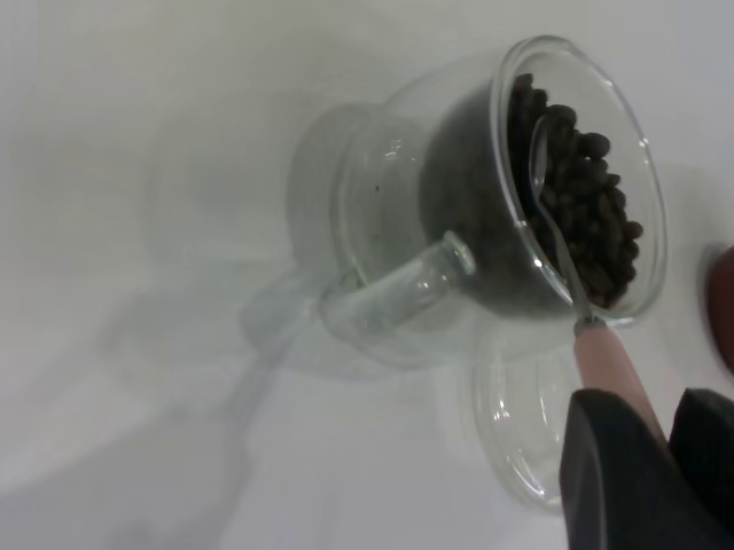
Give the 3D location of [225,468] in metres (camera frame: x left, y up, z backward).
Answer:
(0.042, -0.053, -0.201)

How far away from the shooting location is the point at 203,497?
195 mm

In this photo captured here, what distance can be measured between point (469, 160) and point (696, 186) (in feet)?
1.061

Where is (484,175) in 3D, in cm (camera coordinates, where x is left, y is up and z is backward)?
(-3.0, 2.9, -19.0)

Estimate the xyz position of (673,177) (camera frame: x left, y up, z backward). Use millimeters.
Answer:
(-185, 66, -439)

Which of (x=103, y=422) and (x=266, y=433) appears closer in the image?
(x=103, y=422)

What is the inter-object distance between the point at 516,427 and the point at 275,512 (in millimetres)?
119

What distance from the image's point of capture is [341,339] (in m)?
0.239

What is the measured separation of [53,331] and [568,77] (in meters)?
0.176

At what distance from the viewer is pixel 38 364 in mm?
174

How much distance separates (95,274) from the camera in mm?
189

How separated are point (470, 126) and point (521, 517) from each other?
0.162 m

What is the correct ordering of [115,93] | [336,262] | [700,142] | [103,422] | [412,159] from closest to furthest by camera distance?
[103,422]
[115,93]
[336,262]
[412,159]
[700,142]

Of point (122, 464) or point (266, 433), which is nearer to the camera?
point (122, 464)

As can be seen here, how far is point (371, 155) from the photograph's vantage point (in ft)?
0.872

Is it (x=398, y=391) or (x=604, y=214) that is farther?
(x=398, y=391)

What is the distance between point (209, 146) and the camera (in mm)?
221

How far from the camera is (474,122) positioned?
197 millimetres

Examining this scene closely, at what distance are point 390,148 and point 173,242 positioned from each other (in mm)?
101

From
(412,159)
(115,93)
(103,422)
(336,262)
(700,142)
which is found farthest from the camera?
(700,142)

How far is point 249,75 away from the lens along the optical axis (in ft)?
0.785

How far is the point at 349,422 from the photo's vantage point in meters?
0.234

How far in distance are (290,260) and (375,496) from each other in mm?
83
